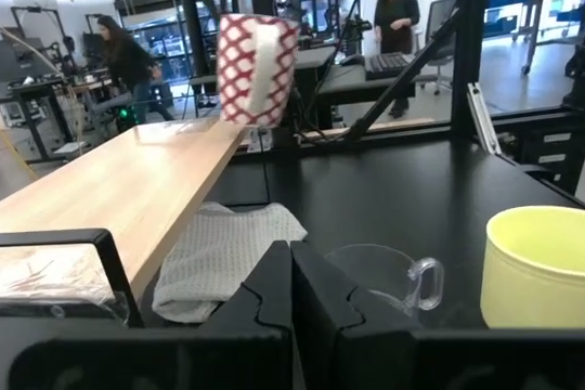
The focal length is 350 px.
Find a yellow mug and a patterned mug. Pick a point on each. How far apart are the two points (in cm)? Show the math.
Yellow mug: at (542, 265), depth ≈ 21.2 cm
Patterned mug: at (258, 38), depth ≈ 33.4 cm
Offset in the image plane ≈ 26.0 cm
Depth offset = 33.4 - 21.2 = 12.2 cm
Total distance = sqrt(offset in the image plane^2 + depth offset^2) = sqrt(26.0^2 + 12.2^2) = 28.7 cm
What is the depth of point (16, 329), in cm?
37.6
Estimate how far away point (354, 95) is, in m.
1.070
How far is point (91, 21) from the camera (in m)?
4.507
